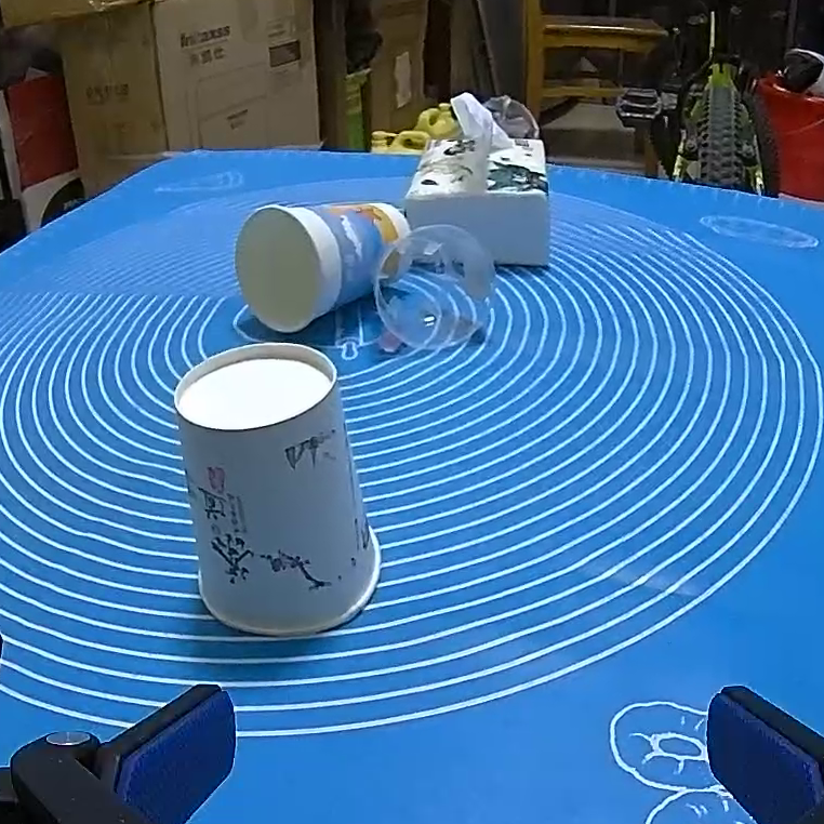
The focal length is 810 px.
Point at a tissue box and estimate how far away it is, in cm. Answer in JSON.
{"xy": [470, 186], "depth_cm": 46.7}
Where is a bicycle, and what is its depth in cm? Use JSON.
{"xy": [710, 133], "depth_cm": 80.8}
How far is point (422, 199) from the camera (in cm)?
46.3
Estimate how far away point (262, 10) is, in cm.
112.3
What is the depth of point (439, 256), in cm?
41.8
